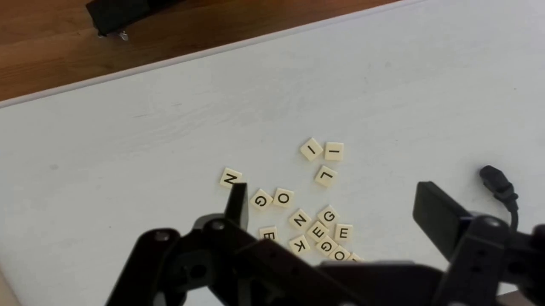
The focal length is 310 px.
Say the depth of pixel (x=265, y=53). about 0.299 m
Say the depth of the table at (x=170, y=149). about 0.309 m
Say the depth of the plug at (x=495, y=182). about 0.327 m
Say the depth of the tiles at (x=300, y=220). about 0.335 m
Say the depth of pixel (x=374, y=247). about 0.352 m
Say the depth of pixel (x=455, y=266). about 0.086 m
